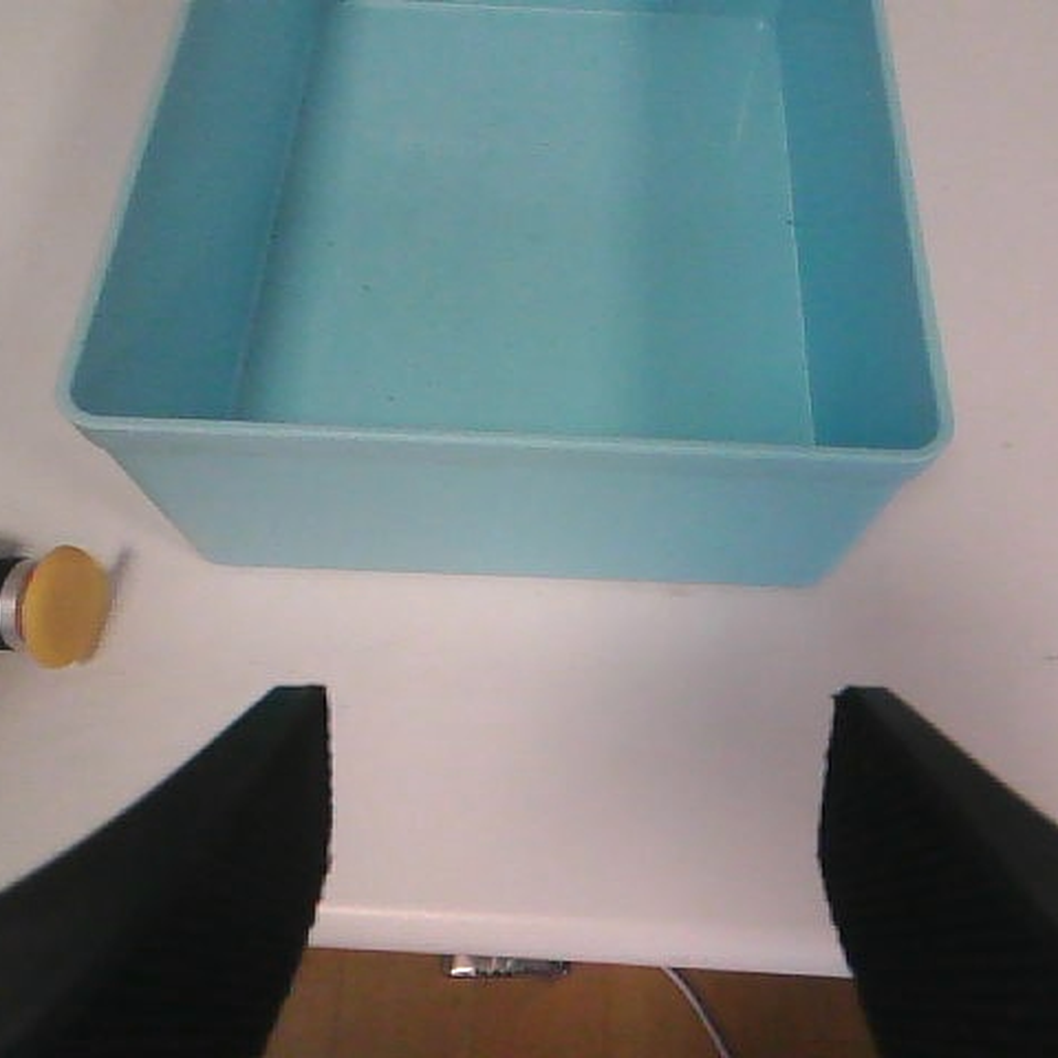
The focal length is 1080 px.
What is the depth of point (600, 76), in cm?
49.1
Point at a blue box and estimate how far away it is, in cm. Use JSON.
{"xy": [543, 287], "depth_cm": 43.3}
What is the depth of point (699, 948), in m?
0.330
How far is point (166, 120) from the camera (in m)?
0.343
